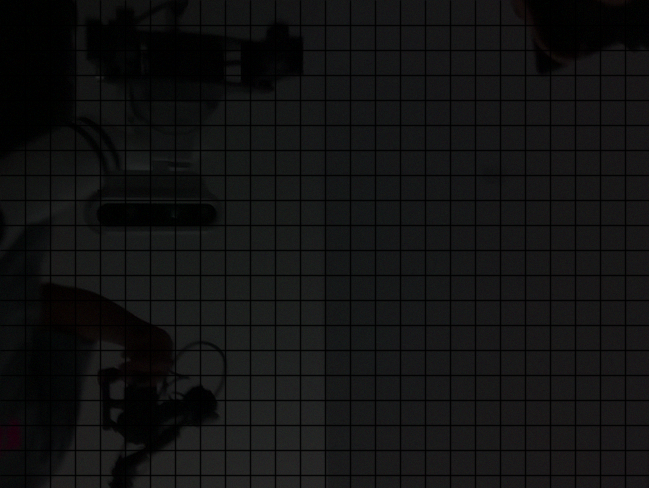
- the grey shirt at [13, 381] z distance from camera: 96.5 centimetres
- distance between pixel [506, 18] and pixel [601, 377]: 43.9 centimetres
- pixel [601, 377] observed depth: 84.9 centimetres
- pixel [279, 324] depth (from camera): 171.0 centimetres
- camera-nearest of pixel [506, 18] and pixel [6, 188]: Pixel [6, 188]
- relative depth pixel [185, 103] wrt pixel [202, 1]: -99.9 centimetres
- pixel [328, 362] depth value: 88.9 centimetres
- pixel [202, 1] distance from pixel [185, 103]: 110.1 centimetres
